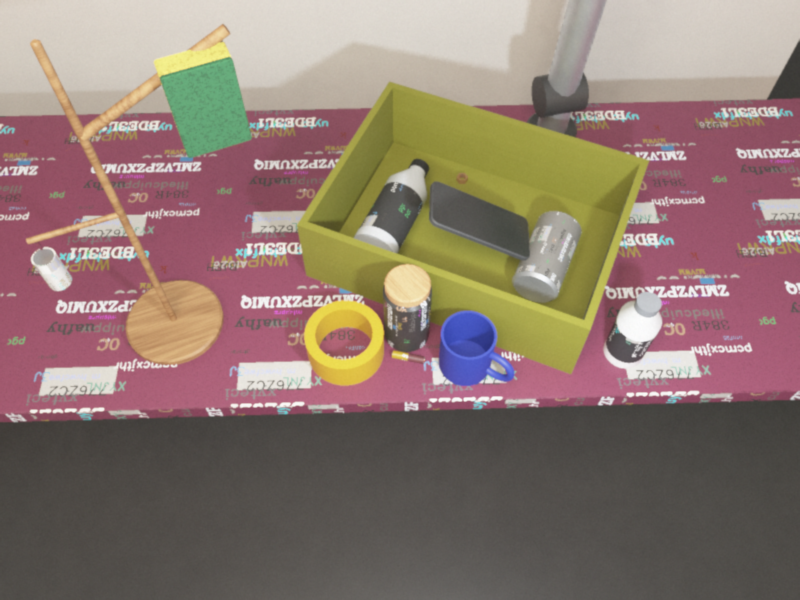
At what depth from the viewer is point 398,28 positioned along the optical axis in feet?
4.38

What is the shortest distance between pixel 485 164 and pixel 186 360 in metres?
0.54

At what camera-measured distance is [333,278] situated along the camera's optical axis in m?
1.06

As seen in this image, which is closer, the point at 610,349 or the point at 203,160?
the point at 610,349

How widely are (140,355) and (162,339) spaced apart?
0.04m

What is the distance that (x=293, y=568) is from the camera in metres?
1.69

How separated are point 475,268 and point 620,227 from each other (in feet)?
0.71

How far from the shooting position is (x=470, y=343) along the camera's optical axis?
102.7 cm

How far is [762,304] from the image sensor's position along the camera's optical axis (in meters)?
1.06

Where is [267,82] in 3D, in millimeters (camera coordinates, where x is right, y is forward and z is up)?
(-253, 1431, 416)

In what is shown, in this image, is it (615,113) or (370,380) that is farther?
(615,113)

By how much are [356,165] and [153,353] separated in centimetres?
39.1

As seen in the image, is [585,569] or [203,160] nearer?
[203,160]

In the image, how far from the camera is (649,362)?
1016mm

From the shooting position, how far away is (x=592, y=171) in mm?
1098

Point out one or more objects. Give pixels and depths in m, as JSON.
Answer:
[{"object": "mug", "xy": [470, 342], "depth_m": 1.028}]

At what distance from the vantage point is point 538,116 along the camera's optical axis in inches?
47.85

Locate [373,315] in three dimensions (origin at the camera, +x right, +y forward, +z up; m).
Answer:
(-0.035, 1.000, -0.021)
